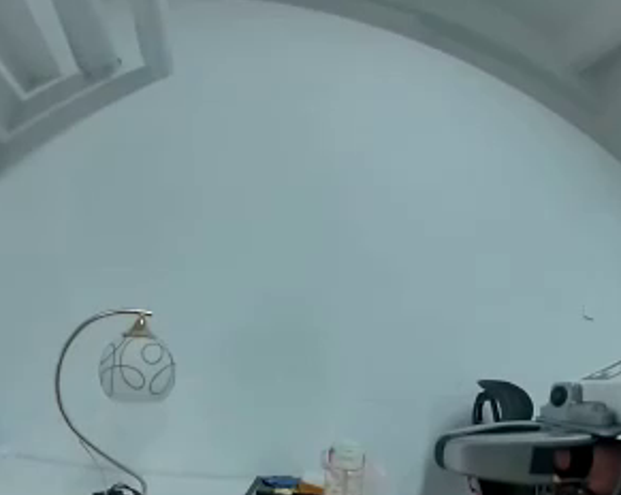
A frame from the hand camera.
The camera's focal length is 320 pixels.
Quick one: depth of the point at (161,389)? (Unit: cm) Answer in JSON.
Answer: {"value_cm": 45.5}
Roughly how far is the point at (596,308) from the point at (161,389) in the actual scene? (Unit: cm) Answer in JSON.
Answer: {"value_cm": 167.4}
Range to the point at (596,308)? (Unit: cm) Answer in JSON.
Answer: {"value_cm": 116.0}
Between the point at (594,368) and the point at (540,154), which is at greater depth? Answer in JSON.
Answer: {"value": "point at (540,154)"}
Is the camera more than 200 cm away from the point at (519,310)? Answer in JSON.
Answer: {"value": false}
For the point at (182,265) and the point at (158,348), which is farther from the camera? Answer in JSON.
Answer: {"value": "point at (182,265)"}
